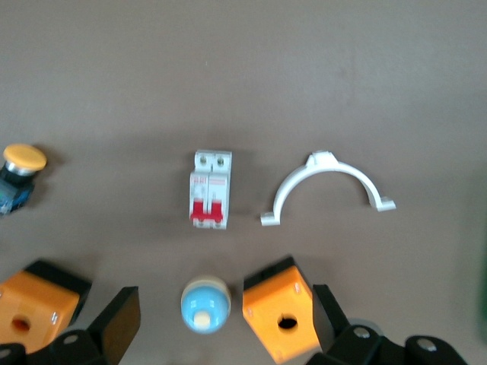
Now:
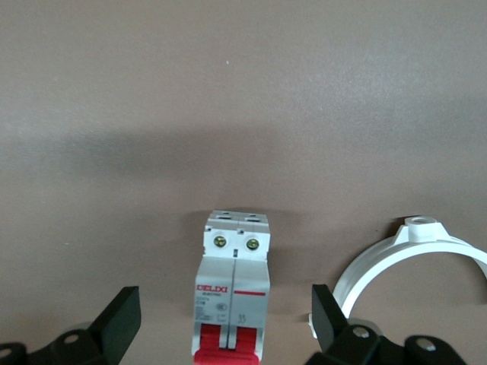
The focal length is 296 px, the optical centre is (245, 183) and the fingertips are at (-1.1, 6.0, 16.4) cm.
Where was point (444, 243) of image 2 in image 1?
[336, 166]
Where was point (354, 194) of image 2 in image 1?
[283, 138]
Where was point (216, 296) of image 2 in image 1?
[200, 183]
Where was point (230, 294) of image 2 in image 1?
[207, 182]
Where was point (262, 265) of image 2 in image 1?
[226, 172]
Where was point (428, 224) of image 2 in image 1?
[324, 154]
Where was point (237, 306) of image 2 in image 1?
[211, 188]
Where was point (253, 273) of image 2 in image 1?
[220, 174]
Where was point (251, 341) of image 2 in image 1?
[219, 208]
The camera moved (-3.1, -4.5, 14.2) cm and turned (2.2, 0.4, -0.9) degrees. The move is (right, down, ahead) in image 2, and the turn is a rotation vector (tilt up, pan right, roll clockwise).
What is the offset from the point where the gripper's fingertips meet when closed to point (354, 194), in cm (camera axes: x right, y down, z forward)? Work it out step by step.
Match in image 1: (283, 138)
Lens distortion: small
Without the rotation = (283, 138) rotated by (-2.2, -0.4, 0.9) degrees = (281, 150)
Disparity in x = 281 − 354 = -73 px
Pixels from centre = 281 − 245 = 36 px
Depth = (focal length × move right − pixels from centre × move ahead) ÷ disparity = (296 × (-3.1) − 36 × 14.2) ÷ (-73) = (-917.6 − 511.2) ÷ (-73) = -1428.8 ÷ (-73) = 19.6 cm
Right of the camera = (x − centre x) × depth ÷ focal length = (354 − 245) × 19.6 ÷ 296 = 7.2 cm
Down from the camera = (y − centre y) × depth ÷ focal length = (194 − 183) × 19.6 ÷ 296 = 0.7 cm
From the fingertips = (right, down, depth) − fingertips = (7.2, 0.7, 19.6) − (-1.1, 6.0, 16.4) = (8.3, -5.3, 3.2) cm
Between the fingers? no
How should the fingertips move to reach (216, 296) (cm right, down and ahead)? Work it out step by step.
Match in image 1: (200, 183)
Lens distortion: small
Without the rotation = (200, 183) rotated by (-2.2, -0.4, 0.9) degrees = (198, 194)
Disparity in y = 194 − 296 = -102 px
Pixels from centre = 194 − 183 = 11 px
Depth = (focal length × move down − pixels from centre × move ahead) ÷ disparity = (296 × (-4.5) − 11 × 14.2) ÷ (-102) = (-1332 − 156.2) ÷ (-102) = -1488.2 ÷ (-102) = 14.6 cm
Right of the camera = (x − centre x) × depth ÷ focal length = (216 − 245) × 14.6 ÷ 296 = -1.4 cm
Down from the camera = (y − centre y) × depth ÷ focal length = (296 − 183) × 14.6 ÷ 296 = 5.6 cm
From the fingertips = (right, down, depth) − fingertips = (-1.4, 5.6, 14.6) − (-1.1, 6.0, 16.4) = (-0.3, -0.4, -1.8) cm
Between the fingers? yes
